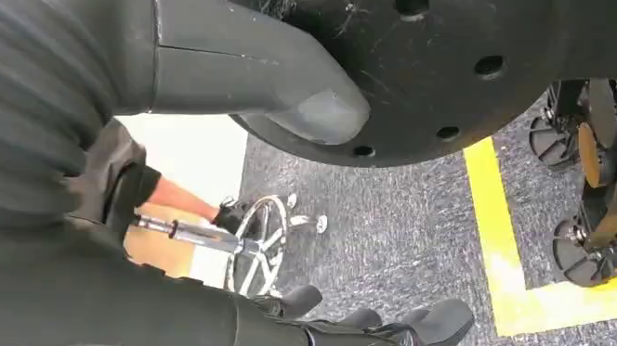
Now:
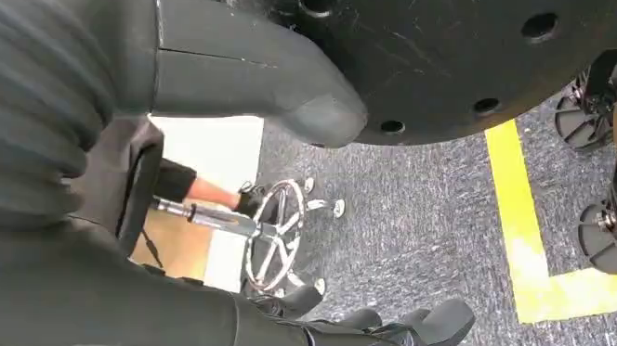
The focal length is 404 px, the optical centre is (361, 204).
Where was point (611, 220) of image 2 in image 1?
[582, 234]
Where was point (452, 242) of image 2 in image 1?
[433, 257]
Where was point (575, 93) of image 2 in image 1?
[547, 113]
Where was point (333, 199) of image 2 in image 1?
[315, 215]
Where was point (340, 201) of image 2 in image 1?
[323, 217]
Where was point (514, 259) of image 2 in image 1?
[492, 273]
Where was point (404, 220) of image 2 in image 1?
[386, 235]
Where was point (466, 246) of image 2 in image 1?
[446, 261]
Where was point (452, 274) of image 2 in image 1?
[433, 288]
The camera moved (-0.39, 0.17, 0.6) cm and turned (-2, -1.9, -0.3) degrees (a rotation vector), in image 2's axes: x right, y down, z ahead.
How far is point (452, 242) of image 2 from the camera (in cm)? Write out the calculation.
Same point in image 1: (433, 257)
Lens distortion: small
Corrected for the turn = (433, 257) rotated by (2, 1.9, 0.3) degrees = (446, 243)
Shift in x = 446 - 452 = -6 px, too small to triangulate
Depth by eye ≈ 31.7 cm
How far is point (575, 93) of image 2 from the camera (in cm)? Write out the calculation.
Same point in image 1: (547, 113)
Lens distortion: small
Corrected for the turn = (547, 113) rotated by (2, 1.9, 0.3) degrees = (566, 97)
Shift in x = 566 - 575 = -9 px, too small to triangulate
Depth by eye ≈ 26.1 cm
